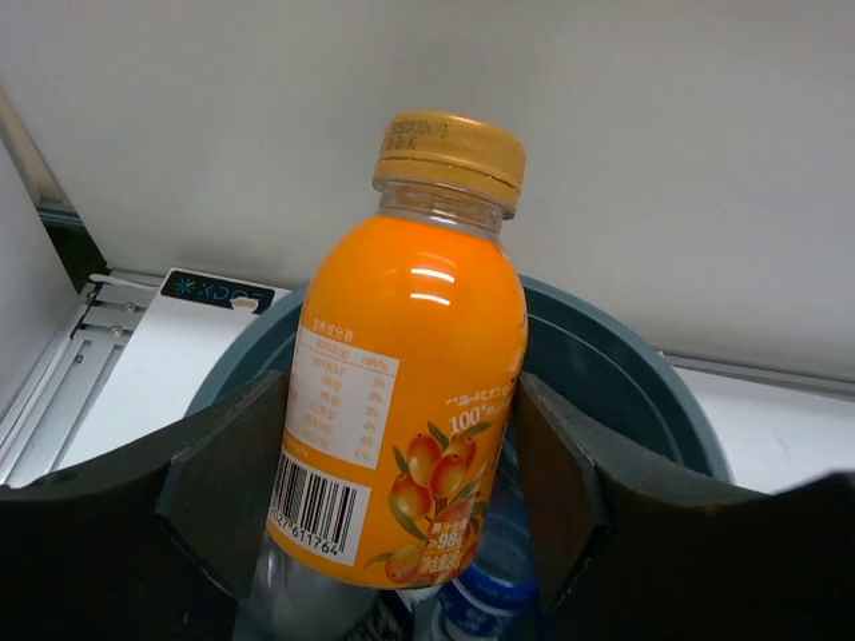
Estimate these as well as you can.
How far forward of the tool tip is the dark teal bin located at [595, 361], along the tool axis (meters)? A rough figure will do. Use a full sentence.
The fingertips would draw even with the dark teal bin located at [595, 361] after a forward move of 0.07 m.
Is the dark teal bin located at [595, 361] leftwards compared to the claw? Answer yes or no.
no
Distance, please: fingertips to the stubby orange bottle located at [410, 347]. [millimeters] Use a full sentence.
The separation between the fingertips and the stubby orange bottle located at [410, 347] measures 38 mm.
